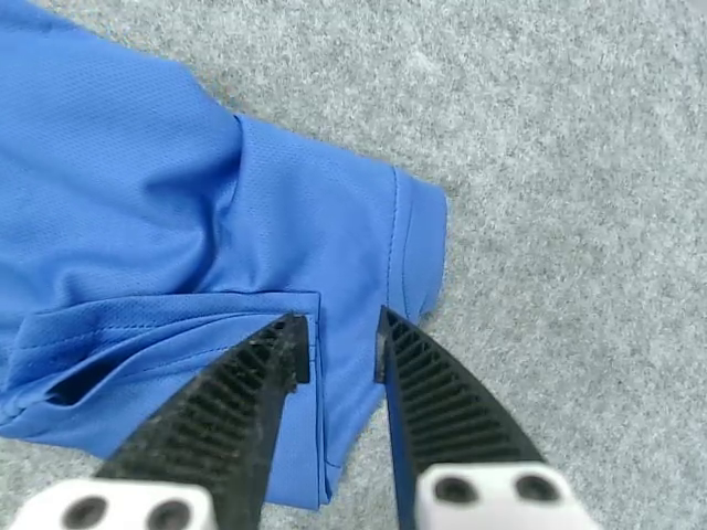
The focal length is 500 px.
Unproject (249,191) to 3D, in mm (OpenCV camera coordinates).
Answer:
(-35, -24, 180)

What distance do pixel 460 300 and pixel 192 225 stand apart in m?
0.12

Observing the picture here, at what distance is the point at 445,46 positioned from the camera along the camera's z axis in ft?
0.72

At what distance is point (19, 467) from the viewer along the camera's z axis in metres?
0.20

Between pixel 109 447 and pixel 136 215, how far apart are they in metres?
0.08

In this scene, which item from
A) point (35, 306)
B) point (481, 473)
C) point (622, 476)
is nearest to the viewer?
point (481, 473)

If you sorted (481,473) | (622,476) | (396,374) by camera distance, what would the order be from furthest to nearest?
(622,476)
(396,374)
(481,473)

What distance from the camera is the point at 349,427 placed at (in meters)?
0.21

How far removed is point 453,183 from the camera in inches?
8.70

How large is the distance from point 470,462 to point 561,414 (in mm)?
173

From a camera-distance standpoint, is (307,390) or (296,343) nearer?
(296,343)

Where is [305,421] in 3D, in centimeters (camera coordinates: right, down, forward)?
(-1.6, 6.4, 19.8)

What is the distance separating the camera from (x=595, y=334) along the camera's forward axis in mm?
236

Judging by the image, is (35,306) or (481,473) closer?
(481,473)

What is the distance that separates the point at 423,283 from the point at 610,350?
10.5cm

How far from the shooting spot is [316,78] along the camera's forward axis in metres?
0.21

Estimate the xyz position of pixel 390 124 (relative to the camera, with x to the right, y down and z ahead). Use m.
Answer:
(0.019, -0.058, 0.216)

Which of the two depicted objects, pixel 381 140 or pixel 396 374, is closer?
pixel 396 374

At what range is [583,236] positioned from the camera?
232 millimetres

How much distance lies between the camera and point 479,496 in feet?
0.25

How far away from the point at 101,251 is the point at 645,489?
26.6 cm

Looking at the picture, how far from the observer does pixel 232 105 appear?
205 millimetres

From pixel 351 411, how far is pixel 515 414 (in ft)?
0.26
